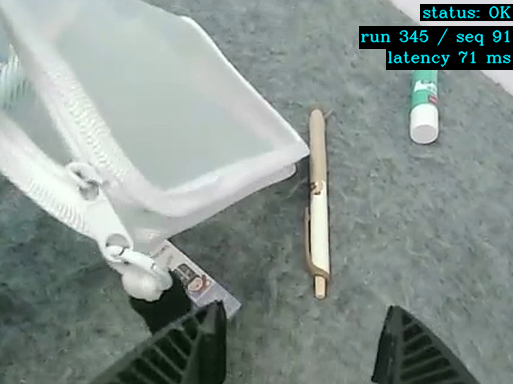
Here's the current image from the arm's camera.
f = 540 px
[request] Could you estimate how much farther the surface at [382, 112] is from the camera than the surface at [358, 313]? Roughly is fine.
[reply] 11 cm.
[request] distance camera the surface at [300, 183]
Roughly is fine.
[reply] 34 cm.
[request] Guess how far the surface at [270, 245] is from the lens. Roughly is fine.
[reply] 30 cm.
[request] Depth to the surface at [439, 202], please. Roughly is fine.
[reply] 35 cm.
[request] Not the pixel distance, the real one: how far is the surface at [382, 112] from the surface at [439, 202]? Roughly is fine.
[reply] 9 cm.
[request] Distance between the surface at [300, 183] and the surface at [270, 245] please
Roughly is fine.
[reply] 5 cm.
